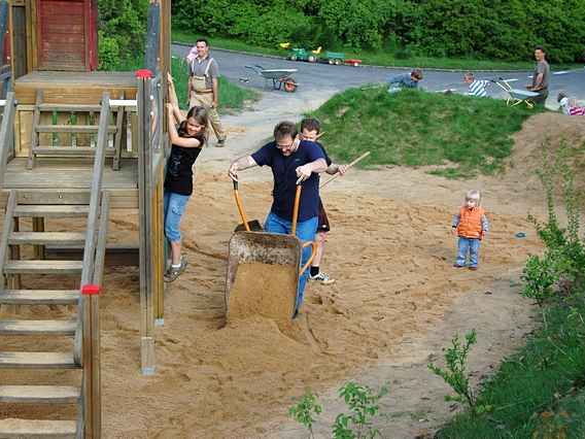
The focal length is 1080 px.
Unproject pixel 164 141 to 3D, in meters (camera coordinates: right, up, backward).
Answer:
(-1.26, 0.77, -10.64)

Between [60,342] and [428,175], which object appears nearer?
[60,342]

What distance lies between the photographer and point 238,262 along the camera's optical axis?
9470 mm

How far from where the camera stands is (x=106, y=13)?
92.6 ft

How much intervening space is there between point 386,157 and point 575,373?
10515mm

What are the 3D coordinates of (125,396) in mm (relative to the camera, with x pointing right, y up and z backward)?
(-1268, -1338, -8176)

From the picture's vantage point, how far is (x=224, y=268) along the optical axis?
38.3 ft

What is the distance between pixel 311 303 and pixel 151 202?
2.30 m

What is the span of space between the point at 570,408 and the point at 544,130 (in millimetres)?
11570

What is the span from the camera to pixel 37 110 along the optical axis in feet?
30.4

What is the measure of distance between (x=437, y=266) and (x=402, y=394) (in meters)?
3.89

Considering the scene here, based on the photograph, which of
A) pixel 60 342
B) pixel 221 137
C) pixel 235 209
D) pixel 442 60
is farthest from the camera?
pixel 442 60

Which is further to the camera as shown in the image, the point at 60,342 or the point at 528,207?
the point at 528,207

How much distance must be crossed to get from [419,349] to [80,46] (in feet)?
21.3

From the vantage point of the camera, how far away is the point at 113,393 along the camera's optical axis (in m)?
8.23

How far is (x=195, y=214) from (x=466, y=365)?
6053 mm

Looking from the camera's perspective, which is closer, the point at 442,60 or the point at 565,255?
the point at 565,255

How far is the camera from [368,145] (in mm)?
17528

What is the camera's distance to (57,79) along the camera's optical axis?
33.1ft

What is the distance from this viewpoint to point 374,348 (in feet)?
30.1

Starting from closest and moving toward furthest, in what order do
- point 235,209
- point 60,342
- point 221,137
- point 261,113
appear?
1. point 60,342
2. point 235,209
3. point 221,137
4. point 261,113

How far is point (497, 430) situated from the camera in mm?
6543

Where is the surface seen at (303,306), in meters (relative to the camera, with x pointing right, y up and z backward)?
(0.10, -0.83, -10.23)
